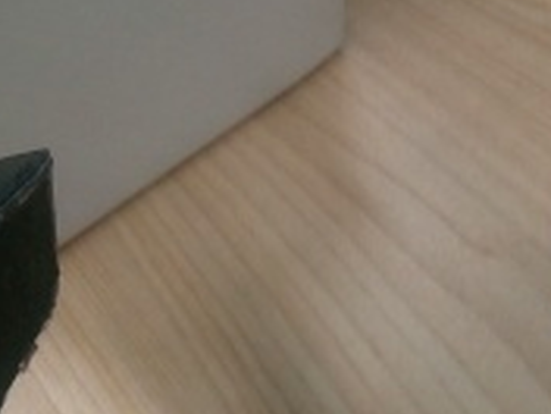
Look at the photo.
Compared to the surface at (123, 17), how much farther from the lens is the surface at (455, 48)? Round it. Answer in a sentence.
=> Along the optical axis, the surface at (455, 48) is offset behind the surface at (123, 17) by 8 cm.
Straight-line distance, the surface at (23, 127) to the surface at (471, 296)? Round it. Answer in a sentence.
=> In the real scene, the surface at (23, 127) and the surface at (471, 296) are separated by 12 cm, point to point.
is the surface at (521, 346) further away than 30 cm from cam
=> no
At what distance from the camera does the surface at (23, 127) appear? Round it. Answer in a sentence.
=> The distance from the camera to the surface at (23, 127) is 16 cm.
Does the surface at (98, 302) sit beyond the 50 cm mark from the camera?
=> no
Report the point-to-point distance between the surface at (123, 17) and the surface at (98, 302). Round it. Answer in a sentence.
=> The distance separating the surface at (123, 17) and the surface at (98, 302) is roughly 8 cm.
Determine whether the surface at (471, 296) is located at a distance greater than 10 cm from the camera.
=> yes
